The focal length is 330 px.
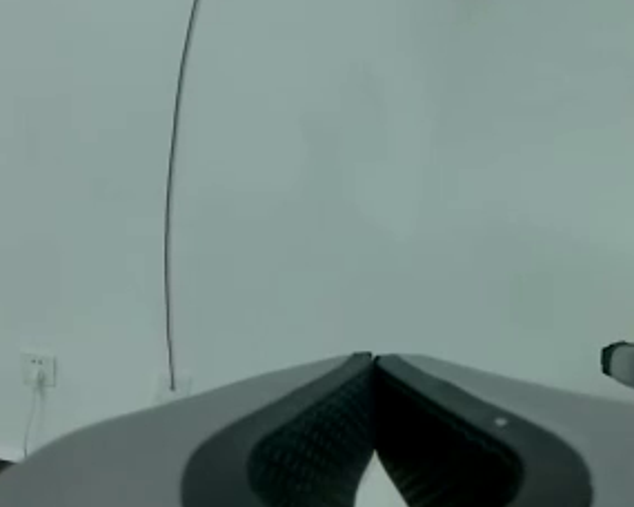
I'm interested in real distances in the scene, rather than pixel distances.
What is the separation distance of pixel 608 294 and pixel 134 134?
101.6 cm

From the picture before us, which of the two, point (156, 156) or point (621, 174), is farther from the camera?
point (156, 156)

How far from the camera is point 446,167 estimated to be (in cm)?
91.5

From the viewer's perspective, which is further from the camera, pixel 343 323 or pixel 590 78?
pixel 343 323

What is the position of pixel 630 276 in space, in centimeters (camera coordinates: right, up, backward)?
(57.8, -6.8, -47.0)

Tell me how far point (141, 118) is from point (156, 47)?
15.5 centimetres

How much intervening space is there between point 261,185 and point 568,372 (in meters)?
0.79

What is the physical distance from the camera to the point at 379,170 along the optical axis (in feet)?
3.02

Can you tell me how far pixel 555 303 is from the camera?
60.5 centimetres

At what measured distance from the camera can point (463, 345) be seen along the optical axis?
79.4 centimetres

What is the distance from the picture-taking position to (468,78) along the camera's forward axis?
870mm

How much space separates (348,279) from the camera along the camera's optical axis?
98.1 cm

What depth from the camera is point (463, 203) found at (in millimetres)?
848

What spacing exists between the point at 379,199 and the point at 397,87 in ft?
1.09

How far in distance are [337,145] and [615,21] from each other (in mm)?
786

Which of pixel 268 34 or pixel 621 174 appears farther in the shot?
pixel 268 34

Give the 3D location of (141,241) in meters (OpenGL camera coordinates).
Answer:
(-0.392, 0.019, -0.731)

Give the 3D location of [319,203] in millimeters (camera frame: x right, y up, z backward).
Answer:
(4, 130, -876)

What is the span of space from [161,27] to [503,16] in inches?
37.71

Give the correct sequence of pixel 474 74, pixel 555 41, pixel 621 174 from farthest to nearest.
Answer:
pixel 474 74, pixel 555 41, pixel 621 174

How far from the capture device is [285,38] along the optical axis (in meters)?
0.71

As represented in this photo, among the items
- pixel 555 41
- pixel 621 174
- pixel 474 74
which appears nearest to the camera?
pixel 621 174

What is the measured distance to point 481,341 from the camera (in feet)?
2.46
